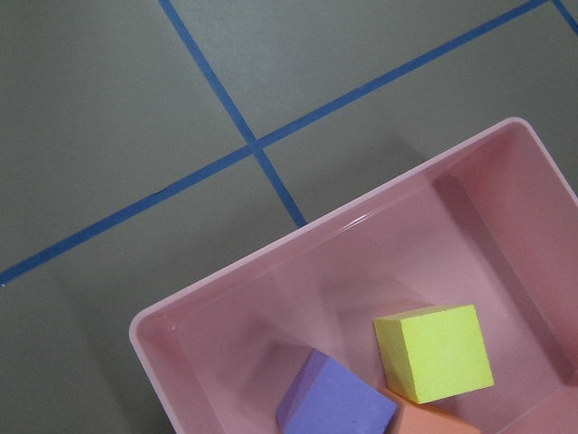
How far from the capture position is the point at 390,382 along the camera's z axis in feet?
1.158

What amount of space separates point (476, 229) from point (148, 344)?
309 millimetres

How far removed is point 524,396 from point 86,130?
0.462 meters

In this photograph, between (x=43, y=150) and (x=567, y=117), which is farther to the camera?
(x=567, y=117)

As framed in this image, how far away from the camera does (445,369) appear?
1.027 feet

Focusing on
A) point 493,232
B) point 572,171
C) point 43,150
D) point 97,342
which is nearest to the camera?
point 97,342

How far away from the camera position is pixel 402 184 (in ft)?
1.057

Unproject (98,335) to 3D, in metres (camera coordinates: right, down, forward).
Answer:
(-0.157, 0.097, 0.347)

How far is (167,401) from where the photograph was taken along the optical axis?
251 mm

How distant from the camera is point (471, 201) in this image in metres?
0.407

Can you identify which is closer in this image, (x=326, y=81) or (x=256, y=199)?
(x=256, y=199)

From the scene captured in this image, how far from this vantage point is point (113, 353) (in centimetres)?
34.6

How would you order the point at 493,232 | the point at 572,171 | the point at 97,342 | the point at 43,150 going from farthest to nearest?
the point at 572,171 > the point at 493,232 > the point at 43,150 > the point at 97,342

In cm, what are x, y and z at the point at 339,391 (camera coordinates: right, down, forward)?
(3.6, 12.4, 30.3)

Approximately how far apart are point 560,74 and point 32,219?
54.8 cm

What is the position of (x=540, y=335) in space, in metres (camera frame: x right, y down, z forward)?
(0.234, 0.109, 0.388)

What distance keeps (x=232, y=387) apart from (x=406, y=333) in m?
0.150

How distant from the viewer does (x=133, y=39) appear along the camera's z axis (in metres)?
0.401

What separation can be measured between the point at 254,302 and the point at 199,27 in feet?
0.890

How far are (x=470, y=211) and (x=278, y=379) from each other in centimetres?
23.9

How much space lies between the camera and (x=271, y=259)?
0.332 m

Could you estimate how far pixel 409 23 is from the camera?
1.453ft

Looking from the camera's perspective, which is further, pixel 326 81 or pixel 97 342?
pixel 326 81
